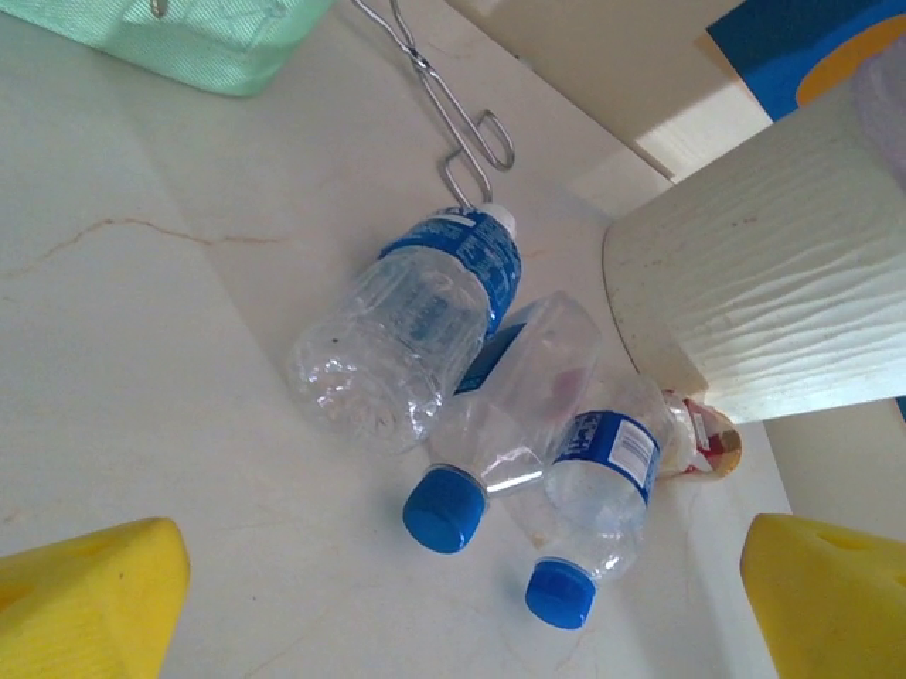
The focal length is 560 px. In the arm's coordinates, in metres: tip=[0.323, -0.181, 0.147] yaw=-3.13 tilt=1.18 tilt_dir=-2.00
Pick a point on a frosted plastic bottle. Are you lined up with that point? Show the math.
Frosted plastic bottle: at (583, 517)
Going straight down, the gripper lands at: (167, 603)
Error right in the picture ≈ 0.176 m
Error up in the picture ≈ 0.048 m
Picture right, in the arm's axes = (cos(yaw), sin(yaw)) = (cos(-3.13), sin(-3.13)) = (-1.000, -0.012)
Picture up, in the arm's axes = (-sin(yaw), cos(yaw)) = (0.012, -1.000)
Move = error right * picture right + error up * picture up = 0.176 * (-1.000, -0.012) + 0.048 * (0.012, -1.000) = (-0.175, -0.050) m
Goal = tip + move = (0.323, -0.181) + (-0.175, -0.050) = (0.148, -0.231) m
Length of the move = sqrt((-0.175)^2 + (-0.050)^2) = 0.182 m
Lined up (within 0.02 m)? 0.182 >= 0.02, so no
